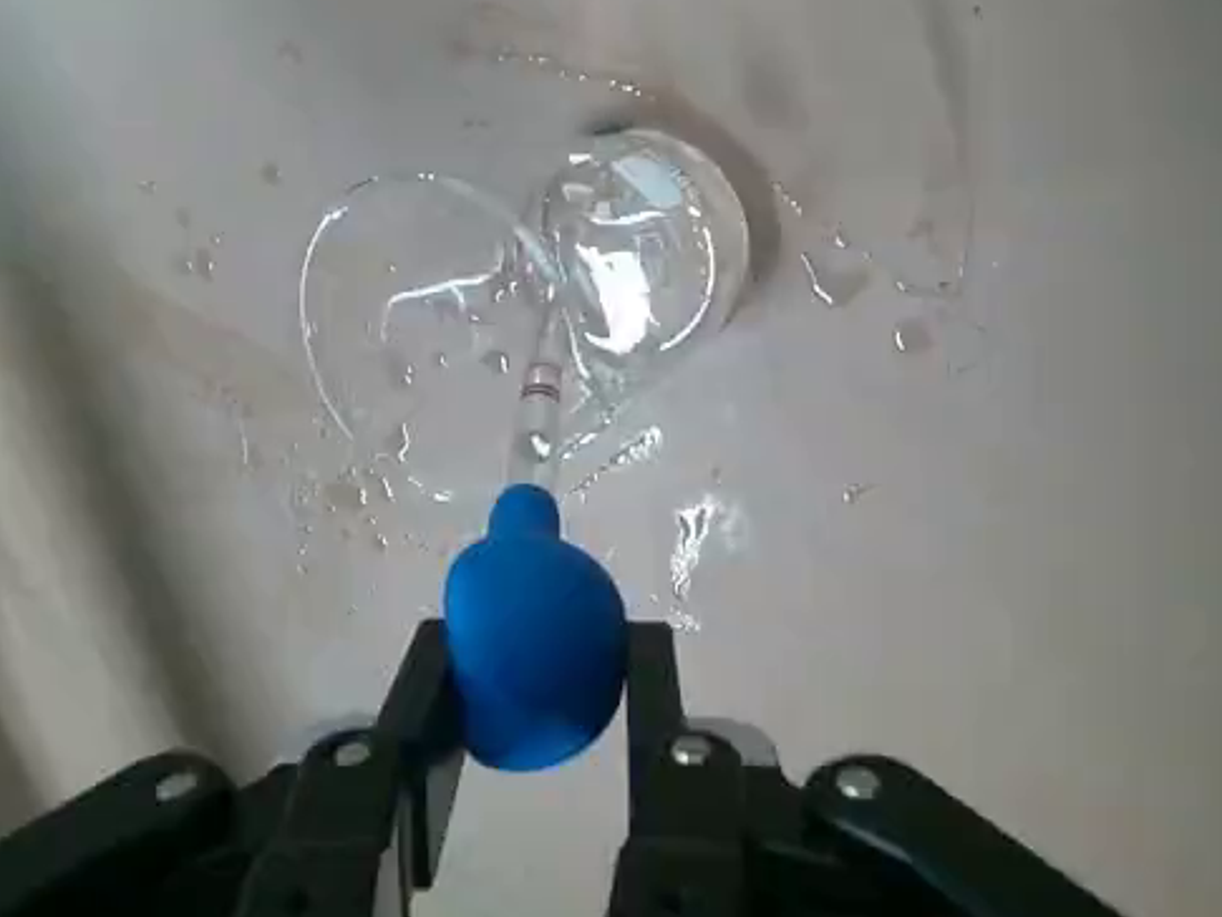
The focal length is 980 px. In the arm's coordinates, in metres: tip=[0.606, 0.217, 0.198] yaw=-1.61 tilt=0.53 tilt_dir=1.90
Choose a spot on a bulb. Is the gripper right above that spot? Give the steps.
Bulb: at (535, 638)
Spot straight below the gripper: (870, 335)
Gap right in the picture ≈ 0.007 m (measured in the arm's xy plane; from this camera angle, the point appears left of the landing spot)
Gap up in the picture ≈ 0.017 m (measured in the arm's xy plane; from this camera angle, the point appears below the landing spot)
Picture right, in the arm's axes = (cos(yaw), sin(yaw)) = (cos(-1.61), sin(-1.61)) = (-0.039, -0.999)
Picture up, in the arm's axes = (-sin(yaw), cos(yaw)) = (0.999, -0.039)
Move = gap right × picture right + gap up × picture up = 0.007 × (-0.039, -0.999) + 0.017 × (0.999, -0.039) = (0.017, -0.008) m
Target = tip + move = (0.606, 0.217) + (0.017, -0.008) = (0.623, 0.209) m
Distance to move = √(0.017² + (-0.008)²) = 0.019 m
Lined up (within 0.02 m)? 0.019 < 0.02, so yes
